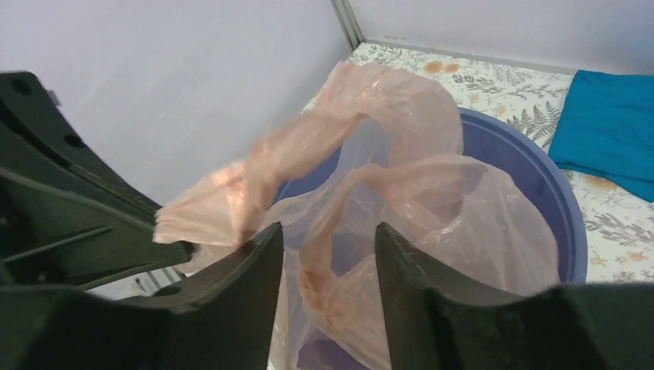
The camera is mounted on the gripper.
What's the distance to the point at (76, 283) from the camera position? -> About 151 mm.
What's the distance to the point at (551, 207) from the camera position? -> About 225 mm.
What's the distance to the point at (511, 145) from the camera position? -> About 253 mm.
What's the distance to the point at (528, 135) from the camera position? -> About 544 mm.
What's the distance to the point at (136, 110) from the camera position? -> About 603 mm.
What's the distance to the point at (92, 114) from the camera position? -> About 558 mm.
